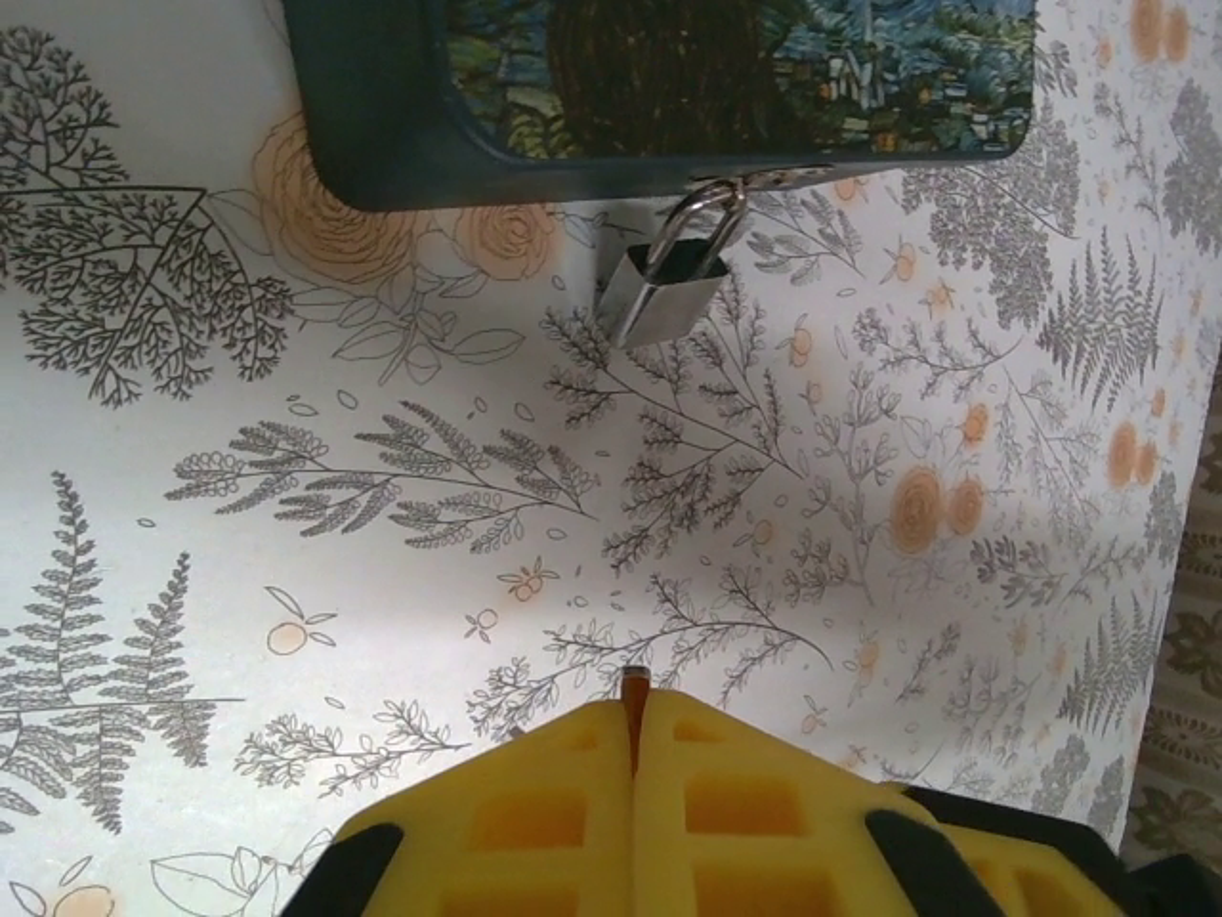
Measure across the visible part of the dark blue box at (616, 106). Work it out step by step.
Real size ≈ 18.3 cm
Endpoints: (302, 106), (1032, 106)
Size in pixels = 1032 - 302 = 730 px
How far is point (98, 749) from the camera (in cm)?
15.5
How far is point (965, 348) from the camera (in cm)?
33.0
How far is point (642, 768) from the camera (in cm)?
7.2
